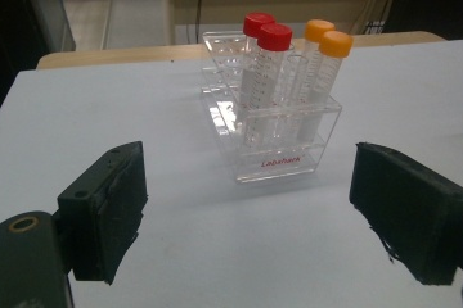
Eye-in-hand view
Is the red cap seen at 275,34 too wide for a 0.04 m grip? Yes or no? No
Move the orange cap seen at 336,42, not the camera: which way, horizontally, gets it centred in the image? Left
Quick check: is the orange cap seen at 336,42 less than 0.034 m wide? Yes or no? Yes
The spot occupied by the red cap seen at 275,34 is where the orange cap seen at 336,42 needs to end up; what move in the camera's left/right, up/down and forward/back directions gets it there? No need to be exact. Left by 0.04 m, then up by 0.00 m, then back by 0.01 m
